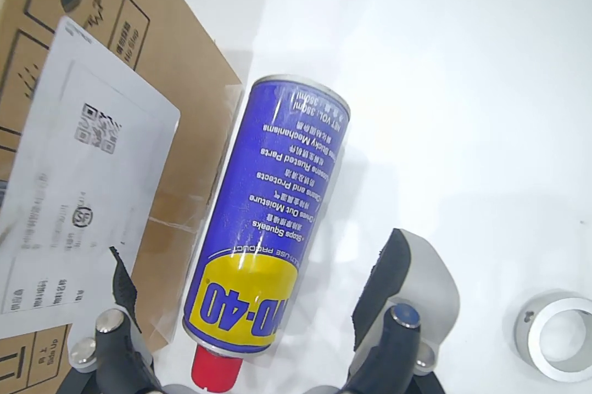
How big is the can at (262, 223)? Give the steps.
Physical size ≈ 20.8 cm
Endpoints: (210, 390), (307, 79)
Size in pixels = sqrt((307 - 210)^2 + (390 - 79)^2) = 326 px
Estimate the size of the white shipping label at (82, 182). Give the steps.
Physical size ≈ 13.6 cm
Endpoints: (36, 330), (120, 61)
Size in pixels = sqrt((120 - 36)^2 + (330 - 61)^2) = 282 px
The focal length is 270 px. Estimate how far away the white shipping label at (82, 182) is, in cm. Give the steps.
Depth = focal length * physical size / size in pixels = 270 * 13.6 / 282 = 13.0 cm
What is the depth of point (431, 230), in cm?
18.2
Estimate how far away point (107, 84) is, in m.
0.118
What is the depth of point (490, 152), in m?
0.171
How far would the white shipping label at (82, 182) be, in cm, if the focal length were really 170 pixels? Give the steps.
Depth = focal length * physical size / size in pixels = 170 * 13.6 / 282 = 8.2 cm
